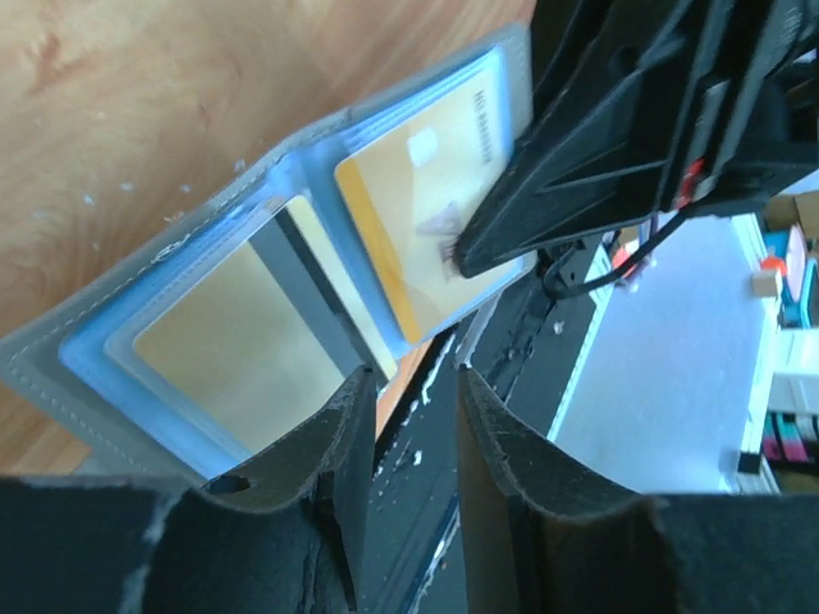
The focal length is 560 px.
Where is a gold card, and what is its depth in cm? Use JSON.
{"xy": [229, 346], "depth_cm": 14.6}
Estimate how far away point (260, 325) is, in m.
0.151
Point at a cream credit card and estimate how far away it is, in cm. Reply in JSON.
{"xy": [417, 178], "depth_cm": 15.8}
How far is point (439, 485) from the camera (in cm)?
31.1
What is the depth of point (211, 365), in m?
0.144
